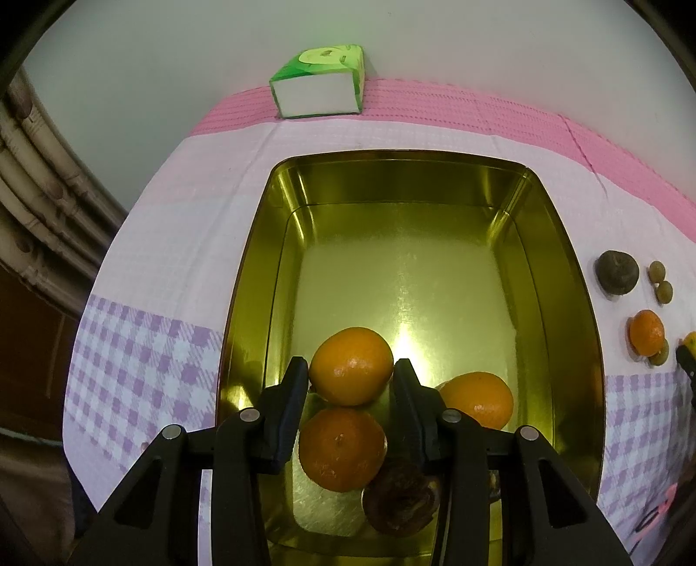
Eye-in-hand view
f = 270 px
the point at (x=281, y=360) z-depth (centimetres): 14.8
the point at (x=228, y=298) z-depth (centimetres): 16.8
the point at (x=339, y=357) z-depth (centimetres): 10.8
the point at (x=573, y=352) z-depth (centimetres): 10.5
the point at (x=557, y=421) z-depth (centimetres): 10.9
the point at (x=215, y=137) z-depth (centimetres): 27.1
